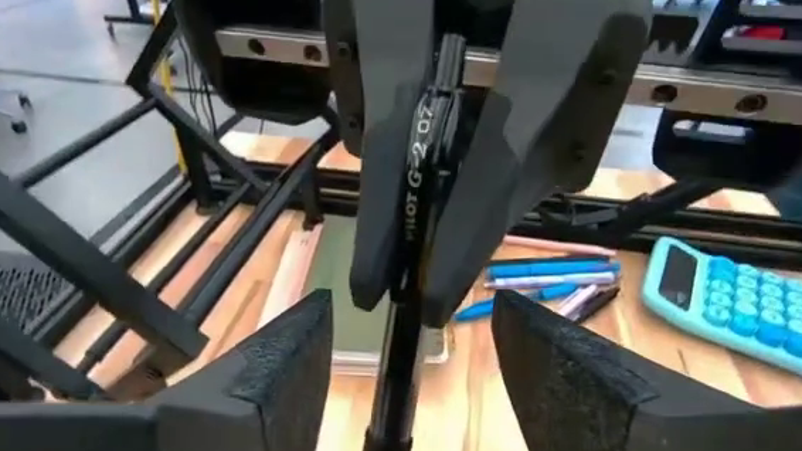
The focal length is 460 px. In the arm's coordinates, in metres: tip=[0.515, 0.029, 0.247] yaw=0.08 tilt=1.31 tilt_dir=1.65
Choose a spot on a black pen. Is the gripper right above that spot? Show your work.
Black pen: pixel (405, 241)
Where the gripper would land: (417, 311)
Error right in the image ≈ -0.003 m
Error up in the image ≈ -0.001 m
Image right, in the arm's axes = (cos(yaw), sin(yaw)) = (cos(0.08), sin(0.08)) = (0.997, 0.080)
Image up, in the arm's axes = (-sin(yaw), cos(yaw)) = (-0.080, 0.997)
Move = error right × image right + error up × image up = -0.003 × (0.997, 0.080) + (-0.001) × (-0.080, 0.997) = (-0.003, -0.001) m
Goal = tip + move = (0.515, 0.029) + (-0.003, -0.001) = (0.512, 0.028) m
Length of the move = √((-0.003)² + (-0.001)²) = 0.003 m
Lined up (within 0.02 m)? 0.003 < 0.02, so yes
